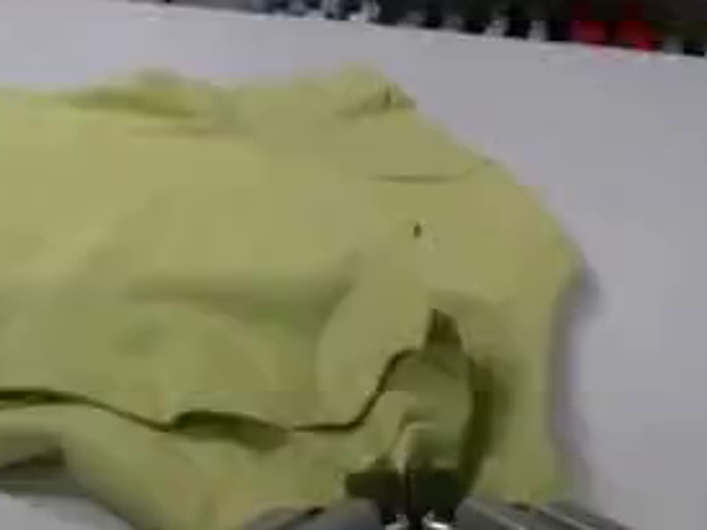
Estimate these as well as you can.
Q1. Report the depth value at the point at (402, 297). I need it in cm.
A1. Roughly 31cm.

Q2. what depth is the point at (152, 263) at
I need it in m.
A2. I'd say 0.33m.

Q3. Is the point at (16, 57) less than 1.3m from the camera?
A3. Yes.

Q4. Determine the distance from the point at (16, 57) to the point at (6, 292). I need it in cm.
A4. approx 30cm

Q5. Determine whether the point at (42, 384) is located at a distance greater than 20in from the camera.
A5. No.

